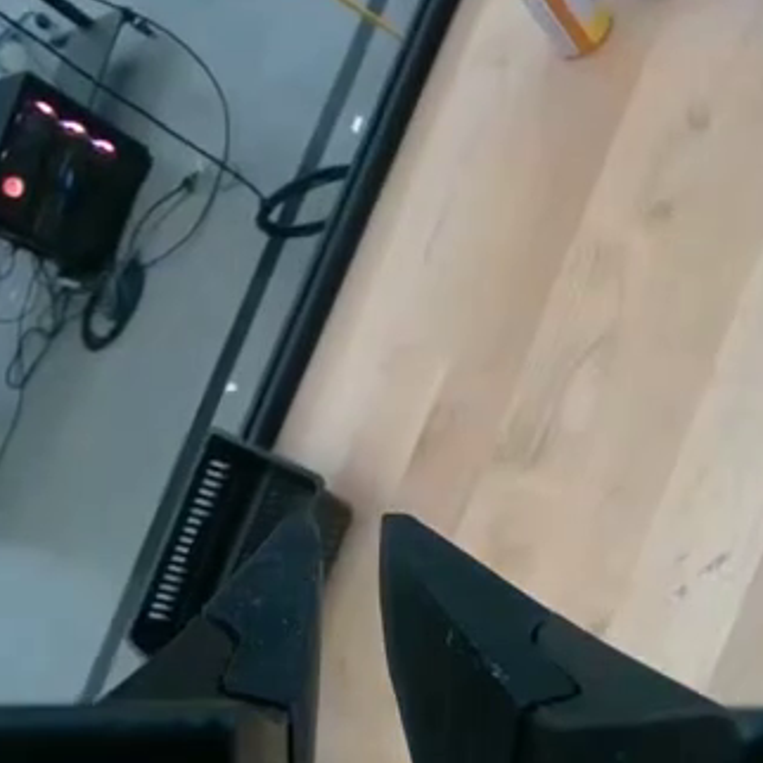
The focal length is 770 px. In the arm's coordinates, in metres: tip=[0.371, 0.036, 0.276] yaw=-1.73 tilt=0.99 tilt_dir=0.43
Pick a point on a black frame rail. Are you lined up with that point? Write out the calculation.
Black frame rail: at (337, 235)
Where the gripper would land if it went straight down: (753, 677)
Gap right in the picture ≈ -0.185 m
Gap up in the picture ≈ 0.302 m
Picture right, in the arm's axes = (cos(yaw), sin(yaw)) = (cos(-1.73), sin(-1.73)) = (-0.159, -0.987)
Picture up, in the arm's axes = (-sin(yaw), cos(yaw)) = (0.987, -0.159)
Move = gap right · picture right + gap up · picture up = -0.185 · (-0.159, -0.987) + 0.302 · (0.987, -0.159) = (0.327, 0.135) m
Goal = tip + move = (0.371, 0.036) + (0.327, 0.135) = (0.698, 0.171) m
Distance to move = √(0.327² + 0.135²) = 0.354 m
Lined up (within 0.02 m)? 0.354 ≥ 0.02, so no
